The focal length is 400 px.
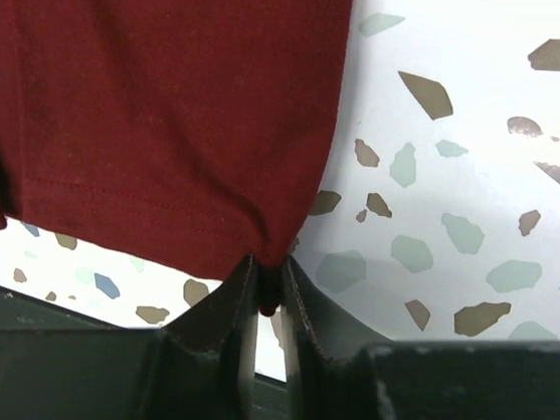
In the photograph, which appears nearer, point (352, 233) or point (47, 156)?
point (352, 233)

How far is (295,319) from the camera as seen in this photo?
0.294 feet

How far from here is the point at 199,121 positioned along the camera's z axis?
13.3 cm

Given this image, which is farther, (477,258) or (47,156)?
(47,156)

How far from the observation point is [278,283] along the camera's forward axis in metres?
0.143

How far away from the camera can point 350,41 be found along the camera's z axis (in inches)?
4.37

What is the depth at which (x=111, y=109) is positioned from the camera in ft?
0.461

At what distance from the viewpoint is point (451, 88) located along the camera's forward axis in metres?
0.108

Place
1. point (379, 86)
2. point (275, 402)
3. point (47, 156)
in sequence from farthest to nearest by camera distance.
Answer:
point (275, 402) > point (47, 156) > point (379, 86)

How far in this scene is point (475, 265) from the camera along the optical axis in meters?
0.127

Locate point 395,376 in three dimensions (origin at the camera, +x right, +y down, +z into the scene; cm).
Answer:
(0.9, 1.3, 3.2)

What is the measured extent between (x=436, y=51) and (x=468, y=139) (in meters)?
0.026

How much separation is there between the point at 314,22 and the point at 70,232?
0.432 feet

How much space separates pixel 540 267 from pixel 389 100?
0.227ft

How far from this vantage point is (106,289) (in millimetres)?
188

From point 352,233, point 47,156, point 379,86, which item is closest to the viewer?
point 379,86

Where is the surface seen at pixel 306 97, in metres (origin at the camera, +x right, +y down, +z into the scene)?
(0.008, -0.033, 0.118)

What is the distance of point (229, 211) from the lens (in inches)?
5.53

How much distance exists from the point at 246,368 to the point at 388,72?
88mm

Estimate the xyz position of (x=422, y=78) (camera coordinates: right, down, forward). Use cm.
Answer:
(3.9, -3.6, 10.9)

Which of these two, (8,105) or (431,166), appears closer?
(431,166)

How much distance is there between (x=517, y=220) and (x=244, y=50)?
96 mm

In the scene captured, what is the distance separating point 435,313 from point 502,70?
0.081 m
